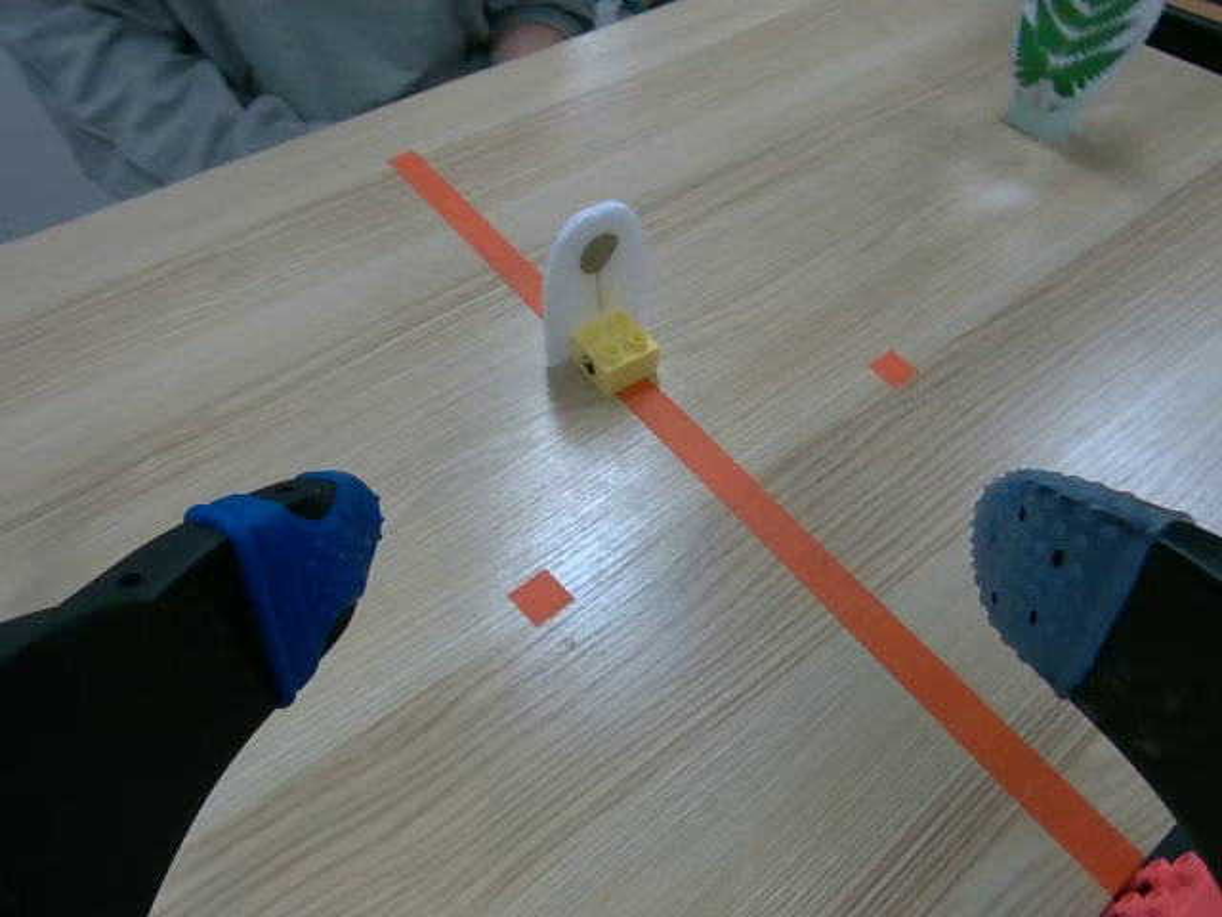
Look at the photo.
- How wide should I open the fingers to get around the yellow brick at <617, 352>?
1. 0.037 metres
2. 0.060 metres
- 1.
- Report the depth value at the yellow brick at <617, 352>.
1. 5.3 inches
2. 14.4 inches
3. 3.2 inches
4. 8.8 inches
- 2.
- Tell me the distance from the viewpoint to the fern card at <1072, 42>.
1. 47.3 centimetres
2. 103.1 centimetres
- 1.
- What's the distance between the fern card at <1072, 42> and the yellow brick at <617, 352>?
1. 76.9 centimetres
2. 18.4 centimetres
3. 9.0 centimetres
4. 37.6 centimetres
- 4.
